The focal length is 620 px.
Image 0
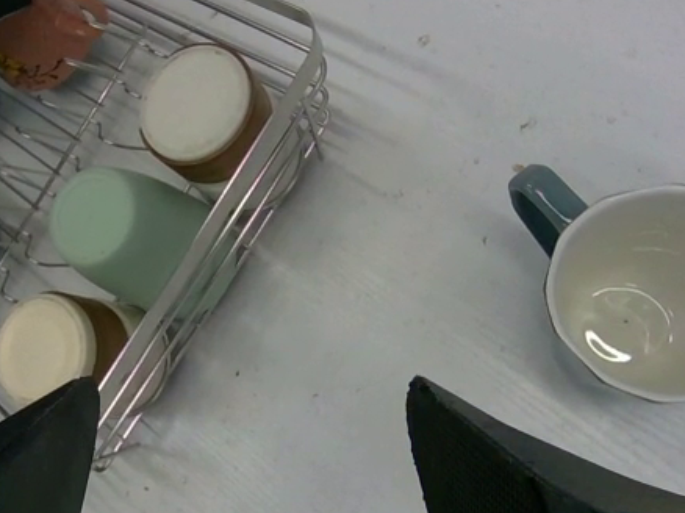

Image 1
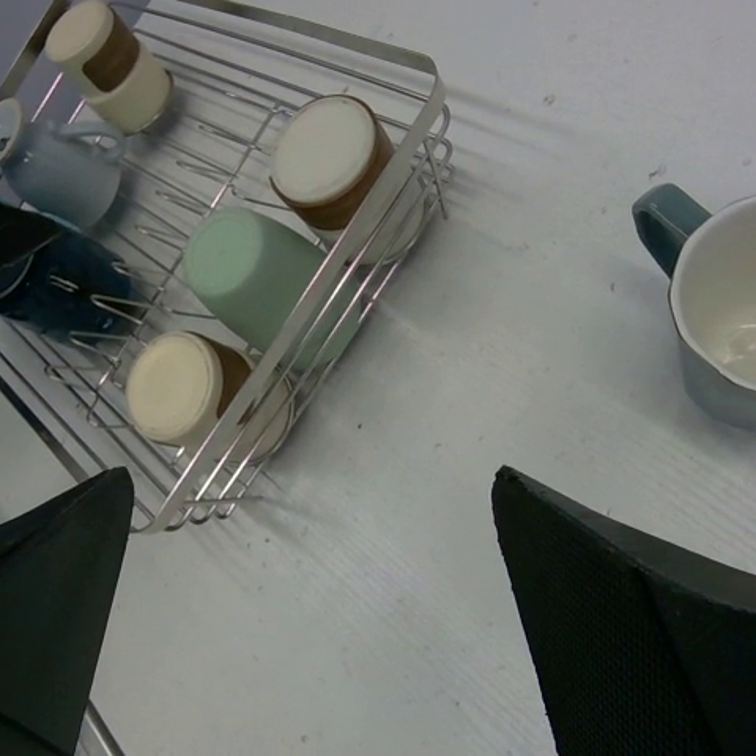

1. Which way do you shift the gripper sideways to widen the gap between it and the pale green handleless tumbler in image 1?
right
